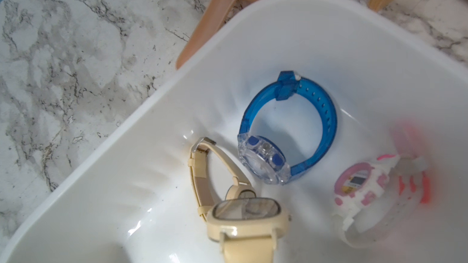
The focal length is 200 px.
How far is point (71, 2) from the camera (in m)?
0.233
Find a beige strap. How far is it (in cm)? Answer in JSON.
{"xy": [251, 255], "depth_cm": 6.3}
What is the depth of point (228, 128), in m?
0.166
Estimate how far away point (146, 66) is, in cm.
19.8
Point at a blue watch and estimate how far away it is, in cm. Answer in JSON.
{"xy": [261, 155], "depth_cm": 12.1}
